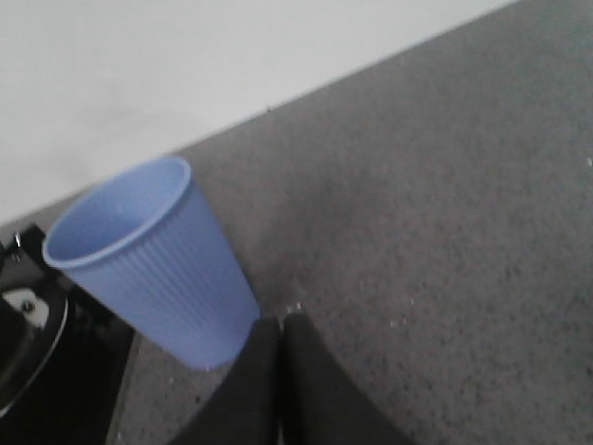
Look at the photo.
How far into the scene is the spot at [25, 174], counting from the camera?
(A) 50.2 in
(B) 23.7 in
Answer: (B) 23.7 in
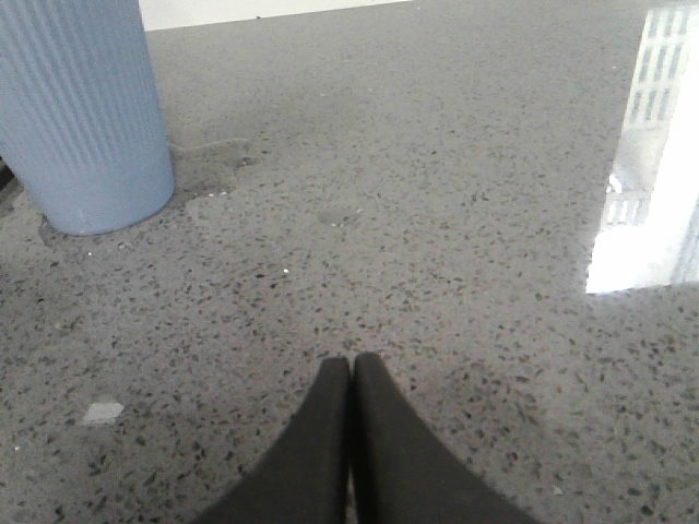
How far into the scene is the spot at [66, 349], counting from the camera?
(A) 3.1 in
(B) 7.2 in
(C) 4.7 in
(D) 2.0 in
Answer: (B) 7.2 in
